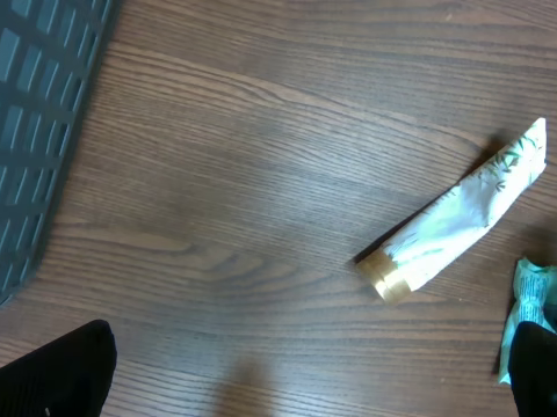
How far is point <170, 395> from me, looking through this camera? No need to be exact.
Close to 14 inches.
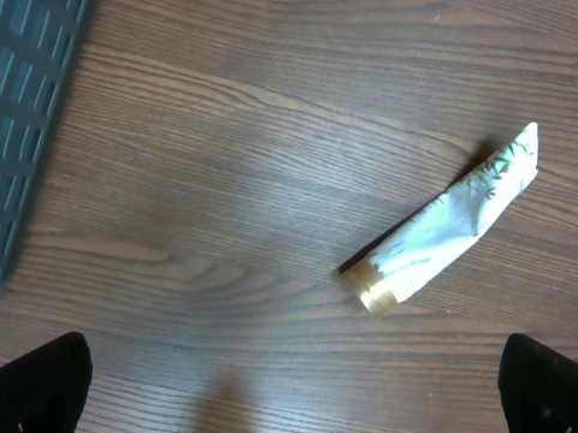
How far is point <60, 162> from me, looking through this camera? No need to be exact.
Close to 13 inches.
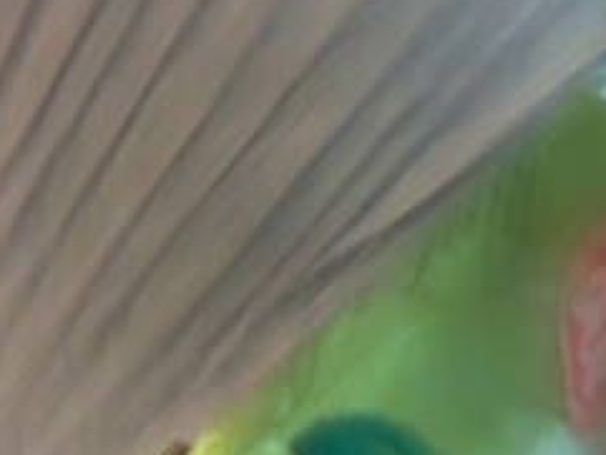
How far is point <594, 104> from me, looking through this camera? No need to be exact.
Close to 3 inches.
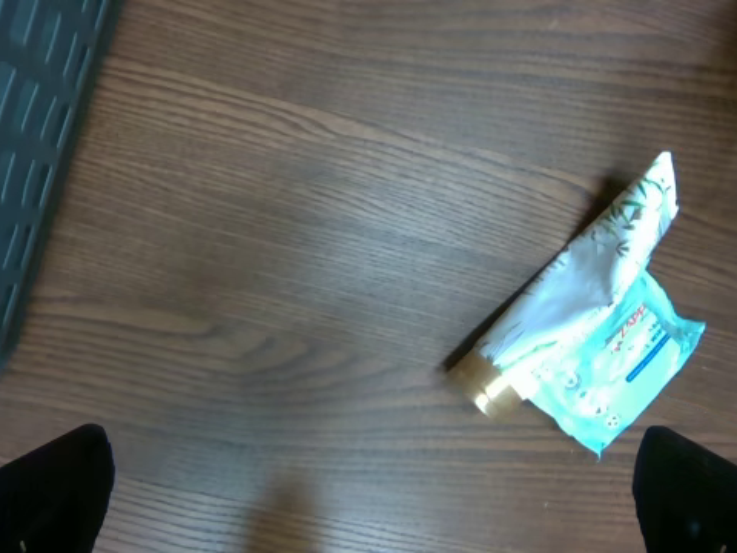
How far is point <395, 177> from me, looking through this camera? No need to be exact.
Close to 14 inches.
